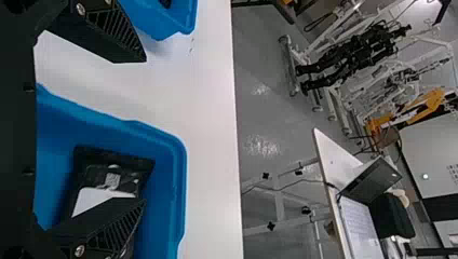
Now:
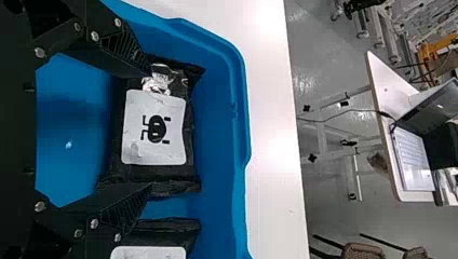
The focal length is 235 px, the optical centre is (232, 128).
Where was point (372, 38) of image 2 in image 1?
[325, 112]
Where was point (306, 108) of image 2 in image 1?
[265, 175]
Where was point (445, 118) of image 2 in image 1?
[383, 188]
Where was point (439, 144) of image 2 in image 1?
[381, 212]
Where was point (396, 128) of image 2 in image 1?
[342, 198]
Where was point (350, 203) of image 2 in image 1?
out of view
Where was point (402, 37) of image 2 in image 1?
[351, 112]
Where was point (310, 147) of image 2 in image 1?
[272, 213]
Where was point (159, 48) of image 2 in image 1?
[116, 140]
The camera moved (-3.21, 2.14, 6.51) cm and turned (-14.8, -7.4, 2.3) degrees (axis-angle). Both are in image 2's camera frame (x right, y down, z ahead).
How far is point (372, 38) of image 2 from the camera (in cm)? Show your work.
In image 1: (325, 112)
Lens distortion: small
Corrected for the turn = (325, 112) rotated by (14.8, 7.4, -2.3) degrees = (367, 40)
Shift in x = 367 - 372 = -5 px, too small to triangulate
Estimated depth ≈ 331.3 cm
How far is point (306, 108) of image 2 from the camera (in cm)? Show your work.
In image 1: (265, 175)
Lens distortion: small
Corrected for the turn = (265, 175) rotated by (14.8, 7.4, -2.3) degrees = (297, 112)
Shift in x = 297 - 306 = -9 px, too small to triangulate
Estimated depth ≈ 124.0 cm
